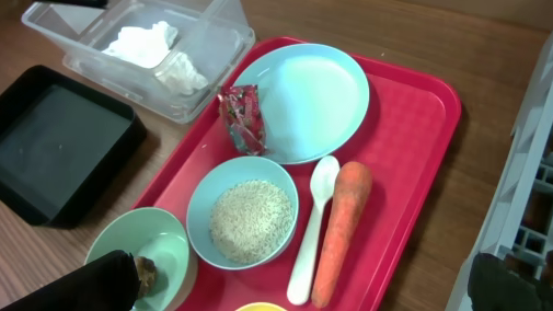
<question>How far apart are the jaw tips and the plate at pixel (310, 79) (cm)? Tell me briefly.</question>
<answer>Approximately 40.3 centimeters.</answer>
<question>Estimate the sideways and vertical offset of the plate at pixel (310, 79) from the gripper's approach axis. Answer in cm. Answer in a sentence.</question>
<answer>To line the gripper up with the plate at pixel (310, 79) in its own frame, it should move 1.0 centimeters right and 5.4 centimeters down.</answer>
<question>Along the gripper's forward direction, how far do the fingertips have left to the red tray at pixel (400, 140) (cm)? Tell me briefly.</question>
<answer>The red tray: 30.3 centimeters.</answer>
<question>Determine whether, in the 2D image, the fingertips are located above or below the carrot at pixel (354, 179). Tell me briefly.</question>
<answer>The fingertips appear below the carrot at pixel (354, 179) in the 2D image.</answer>
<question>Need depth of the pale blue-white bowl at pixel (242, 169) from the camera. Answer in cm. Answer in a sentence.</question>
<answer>The camera is 39.9 centimeters from the pale blue-white bowl at pixel (242, 169).</answer>
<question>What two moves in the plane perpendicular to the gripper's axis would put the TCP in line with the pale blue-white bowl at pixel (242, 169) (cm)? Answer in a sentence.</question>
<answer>The in-plane displacement from the gripper axis to the pale blue-white bowl at pixel (242, 169) amounts to 6.7 centimeters left and 12.5 centimeters down.</answer>
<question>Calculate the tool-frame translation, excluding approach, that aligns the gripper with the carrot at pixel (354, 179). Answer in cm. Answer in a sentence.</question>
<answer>The in-plane displacement from the gripper axis to the carrot at pixel (354, 179) amounts to 5.2 centimeters right and 11.4 centimeters down.</answer>
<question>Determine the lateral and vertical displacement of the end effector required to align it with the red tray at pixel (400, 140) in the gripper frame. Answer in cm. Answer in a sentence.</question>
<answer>The in-plane displacement from the gripper axis to the red tray at pixel (400, 140) amounts to 11.3 centimeters right and 10.1 centimeters down.</answer>
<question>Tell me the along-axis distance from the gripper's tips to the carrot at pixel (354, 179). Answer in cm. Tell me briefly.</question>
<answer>23.9 centimeters more.</answer>
